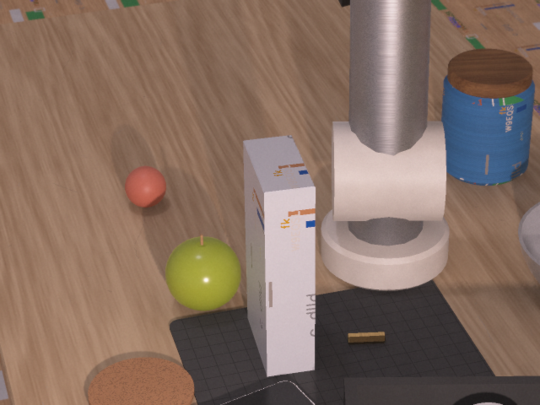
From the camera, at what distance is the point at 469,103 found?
56.90 inches

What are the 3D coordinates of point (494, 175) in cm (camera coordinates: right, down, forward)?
(22.1, -2.7, 148.0)

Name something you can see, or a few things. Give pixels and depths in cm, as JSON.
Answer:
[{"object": "box", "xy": [280, 254], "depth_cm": 117.5}, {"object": "ball", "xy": [145, 186], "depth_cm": 144.1}]

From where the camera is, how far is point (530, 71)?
1.456 metres

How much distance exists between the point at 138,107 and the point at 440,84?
13.28 inches

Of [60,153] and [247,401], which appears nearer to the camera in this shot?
[247,401]

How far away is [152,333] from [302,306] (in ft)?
0.516

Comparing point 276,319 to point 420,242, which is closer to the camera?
point 276,319

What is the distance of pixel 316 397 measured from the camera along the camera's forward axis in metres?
1.214

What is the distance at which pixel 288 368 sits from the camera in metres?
1.237

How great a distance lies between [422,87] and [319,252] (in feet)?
0.665

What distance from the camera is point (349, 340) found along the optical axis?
49.94 inches

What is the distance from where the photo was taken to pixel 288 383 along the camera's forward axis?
1217 millimetres

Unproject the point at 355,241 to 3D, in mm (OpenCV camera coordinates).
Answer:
(77, 35, 1344)

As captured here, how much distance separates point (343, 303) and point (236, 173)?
0.250m

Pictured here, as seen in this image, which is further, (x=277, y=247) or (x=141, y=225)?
(x=141, y=225)

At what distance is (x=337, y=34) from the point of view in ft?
5.882

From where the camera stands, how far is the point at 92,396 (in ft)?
3.979
